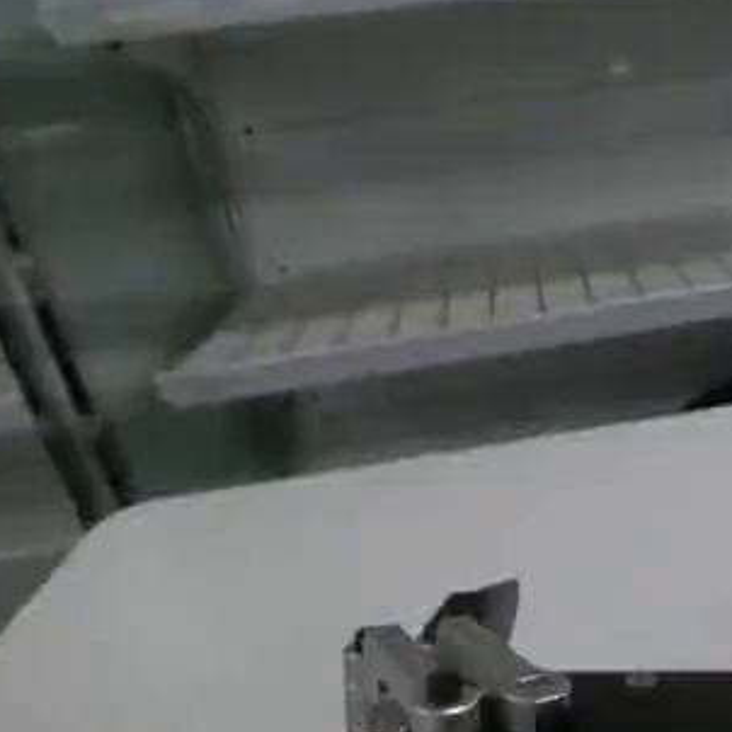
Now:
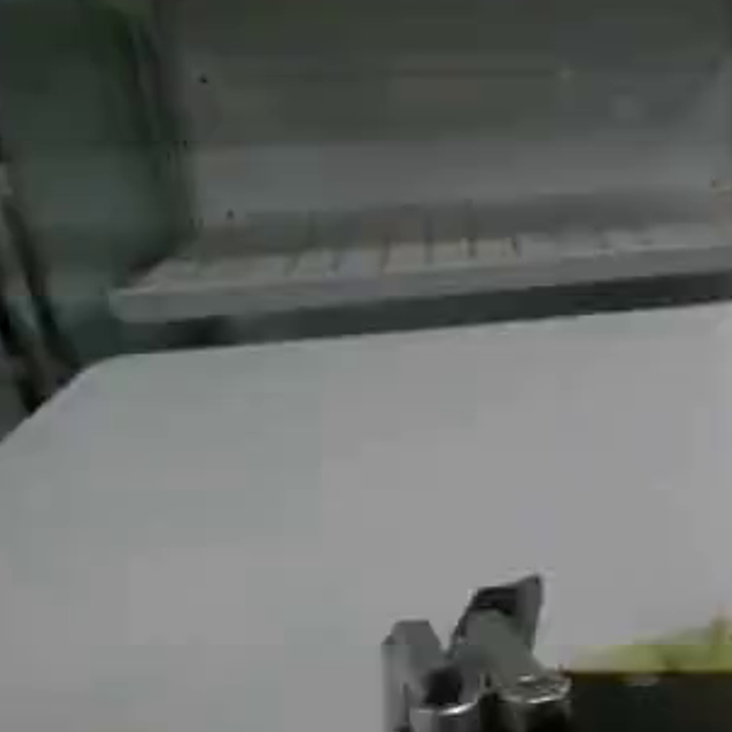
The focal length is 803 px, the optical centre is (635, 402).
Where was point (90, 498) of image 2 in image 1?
out of view
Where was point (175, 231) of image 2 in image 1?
[232, 288]
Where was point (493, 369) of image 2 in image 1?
[580, 508]
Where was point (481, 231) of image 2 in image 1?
[549, 273]
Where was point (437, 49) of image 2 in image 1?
[490, 74]
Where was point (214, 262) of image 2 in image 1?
[267, 329]
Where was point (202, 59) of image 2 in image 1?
[245, 108]
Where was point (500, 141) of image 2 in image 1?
[563, 168]
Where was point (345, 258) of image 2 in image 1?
[404, 315]
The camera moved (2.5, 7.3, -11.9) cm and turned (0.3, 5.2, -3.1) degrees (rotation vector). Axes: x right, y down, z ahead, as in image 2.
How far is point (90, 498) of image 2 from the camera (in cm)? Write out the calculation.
Same point in image 1: out of view, so can't triangulate
Depth ≈ 37.1 cm
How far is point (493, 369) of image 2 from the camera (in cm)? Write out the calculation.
Same point in image 1: (580, 508)
Lens distortion: small
Without the rotation = (580, 508) rotated by (-0.3, -5.2, 3.1) degrees = (500, 508)
Shift in y = 508 − 369 = 139 px
Pixels from centre = 508 − 402 = 106 px
Depth = (focal length × move down − pixels from centre × move ahead) ÷ shift = (803 × 7.3 − 106 × (-11.9)) ÷ 139 = (5861.9 − (-1261.4)) ÷ 139 = 7123.3 ÷ 139 = 51.2 cm
